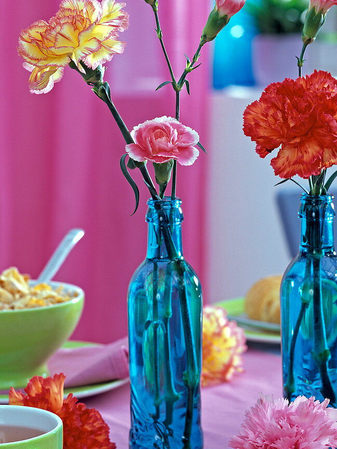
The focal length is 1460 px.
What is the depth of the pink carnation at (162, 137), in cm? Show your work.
Edge pixels: (125, 146), (199, 153)
Real span parallel to the image plane ≈ 5.4 cm
Apparent span = √((199 - 125)² + (153 - 146)²) = 74 px
Depth = focal length × real span / apparent span = 1460 × 5.4 / 74 = 106.5 cm
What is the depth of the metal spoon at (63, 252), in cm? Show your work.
Edge pixels: (79, 228), (40, 282)
Real span parallel to the image plane ≈ 6.5 cm
Apparent span = √((79 - 40)² + (282 - 228)²) = 67 px
Depth = focal length × real span / apparent span = 1460 × 6.5 / 67 = 141.6 cm
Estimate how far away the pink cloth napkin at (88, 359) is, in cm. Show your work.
Edge pixels: (48, 371), (128, 357)
Real span parallel to the image plane ≈ 7.3 cm
Apparent span = √((128 - 48)² + (371 - 357)²) = 81 px
Depth = focal length × real span / apparent span = 1460 × 7.3 / 81 = 131.6 cm
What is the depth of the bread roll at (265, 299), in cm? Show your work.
Edge pixels: (270, 276), (270, 322)
Real span parallel to the image plane ≈ 4.9 cm
Apparent span = 322 - 276 = 46 px
Depth = focal length × real span / apparent span = 1460 × 4.9 / 46 = 155.5 cm
